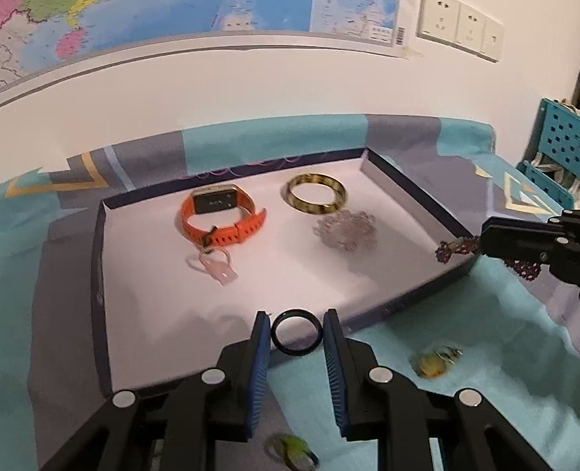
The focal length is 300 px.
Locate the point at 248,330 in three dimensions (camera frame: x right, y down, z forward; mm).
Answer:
(-27, 62, 185)

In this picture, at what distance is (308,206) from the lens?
27.6 centimetres

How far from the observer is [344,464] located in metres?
0.125

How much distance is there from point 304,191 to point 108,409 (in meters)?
0.273

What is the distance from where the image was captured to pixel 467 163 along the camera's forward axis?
0.414m

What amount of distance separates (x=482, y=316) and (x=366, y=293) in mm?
104

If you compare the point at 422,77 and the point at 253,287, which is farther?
the point at 422,77

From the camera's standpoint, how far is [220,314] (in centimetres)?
19.3

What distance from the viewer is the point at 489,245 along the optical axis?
13.9 cm

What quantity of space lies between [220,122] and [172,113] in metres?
0.060

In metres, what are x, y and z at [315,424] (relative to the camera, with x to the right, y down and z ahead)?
(0.014, 0.107, 0.143)

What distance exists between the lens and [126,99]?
26.8cm

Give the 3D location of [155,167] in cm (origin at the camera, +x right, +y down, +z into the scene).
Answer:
(-15.5, -8.0, 31.2)

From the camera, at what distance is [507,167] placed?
0.437m

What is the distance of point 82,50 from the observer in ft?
0.684

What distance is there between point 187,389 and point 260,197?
0.771ft

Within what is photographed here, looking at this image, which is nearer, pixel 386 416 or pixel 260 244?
pixel 386 416

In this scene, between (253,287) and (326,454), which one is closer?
(326,454)

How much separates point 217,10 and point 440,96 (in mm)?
390

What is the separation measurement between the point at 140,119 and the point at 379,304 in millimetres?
308

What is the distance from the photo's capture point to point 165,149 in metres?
0.307

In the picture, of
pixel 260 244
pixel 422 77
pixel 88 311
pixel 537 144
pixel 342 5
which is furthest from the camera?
pixel 537 144

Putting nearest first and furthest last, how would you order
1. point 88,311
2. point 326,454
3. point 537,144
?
point 326,454
point 88,311
point 537,144
